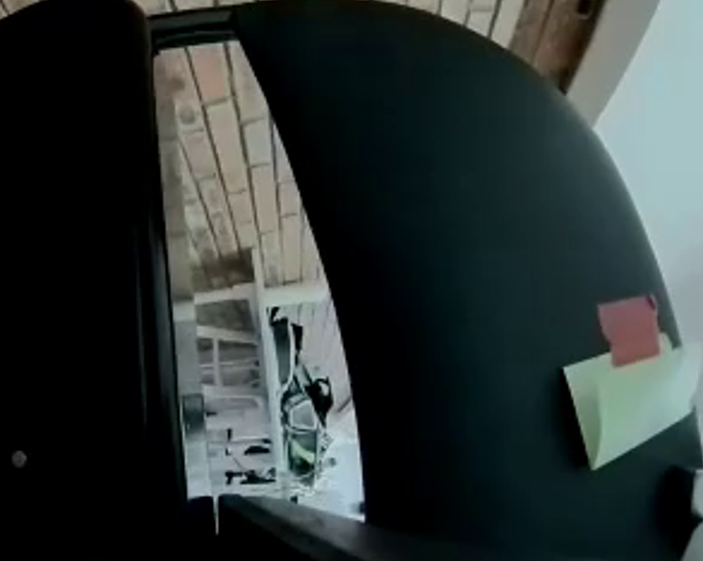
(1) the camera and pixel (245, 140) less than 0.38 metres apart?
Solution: no
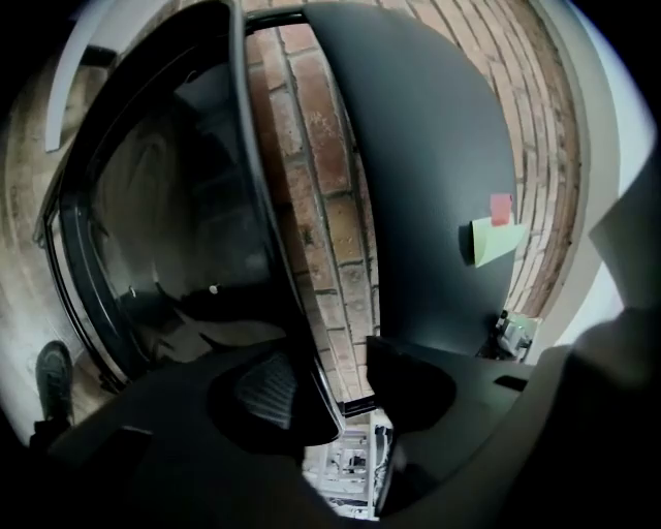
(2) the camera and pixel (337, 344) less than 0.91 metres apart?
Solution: yes
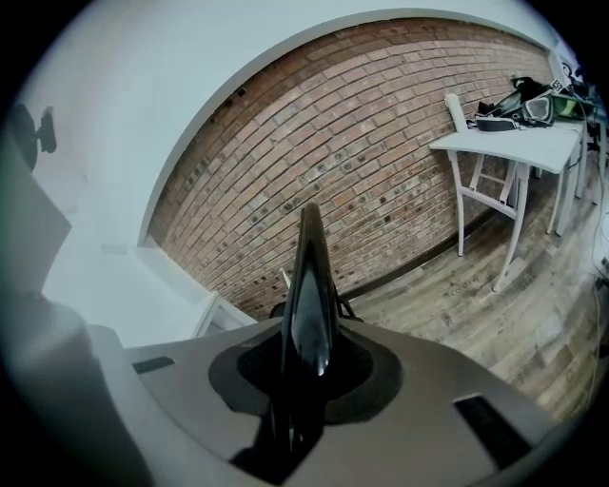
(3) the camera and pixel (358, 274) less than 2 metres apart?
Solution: yes
